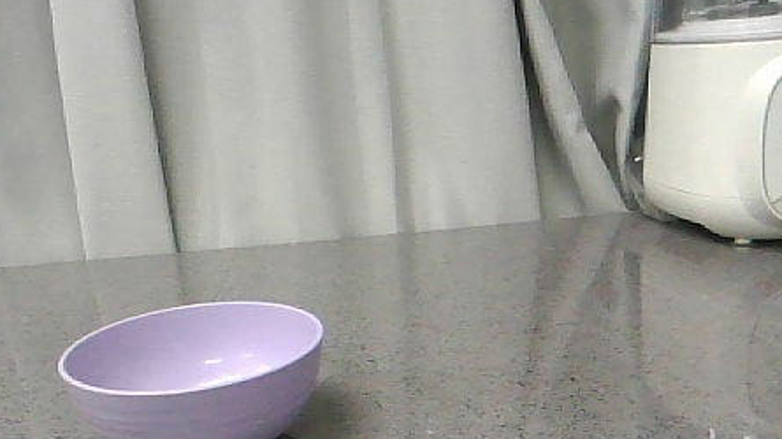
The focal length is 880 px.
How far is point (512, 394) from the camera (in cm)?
49.6
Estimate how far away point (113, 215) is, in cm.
89.6
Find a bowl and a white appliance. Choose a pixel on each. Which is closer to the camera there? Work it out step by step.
Bowl: pixel (213, 408), depth ~ 39.2 cm
White appliance: pixel (775, 100), depth ~ 66.3 cm
Depths: 39.2 < 66.3
Answer: bowl
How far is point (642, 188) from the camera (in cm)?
86.7
